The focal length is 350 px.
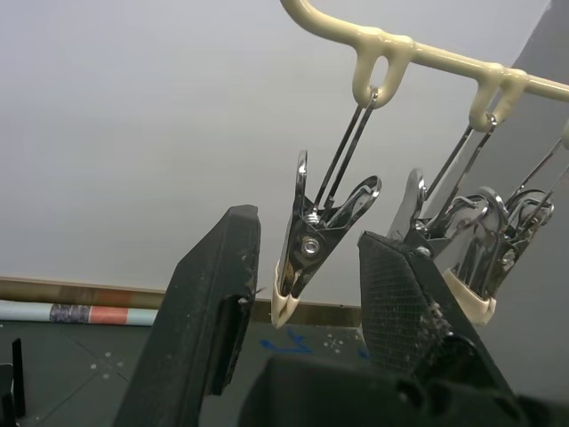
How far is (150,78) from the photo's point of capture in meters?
0.600

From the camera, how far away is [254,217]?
0.298 ft

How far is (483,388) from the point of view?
0.061m

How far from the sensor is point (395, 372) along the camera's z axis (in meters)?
0.072

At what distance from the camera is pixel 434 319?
66mm

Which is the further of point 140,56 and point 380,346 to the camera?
point 140,56

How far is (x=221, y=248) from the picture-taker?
75 millimetres

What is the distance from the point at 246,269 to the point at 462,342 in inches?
1.65

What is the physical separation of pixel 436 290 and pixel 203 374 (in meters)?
0.048

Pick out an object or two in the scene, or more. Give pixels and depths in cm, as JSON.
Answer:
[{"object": "end clip", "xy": [313, 245], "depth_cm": 17.1}]

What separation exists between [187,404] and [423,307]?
0.047 meters

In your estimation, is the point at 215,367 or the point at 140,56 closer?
the point at 215,367

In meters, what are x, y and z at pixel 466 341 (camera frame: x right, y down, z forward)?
(0.032, 0.022, 0.062)

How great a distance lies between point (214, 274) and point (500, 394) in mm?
51

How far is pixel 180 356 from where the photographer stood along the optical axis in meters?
0.061

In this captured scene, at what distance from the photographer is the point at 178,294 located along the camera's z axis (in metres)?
0.067

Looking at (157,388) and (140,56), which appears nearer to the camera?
(157,388)

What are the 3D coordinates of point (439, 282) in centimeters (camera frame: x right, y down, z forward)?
(3.3, 1.4, 7.4)
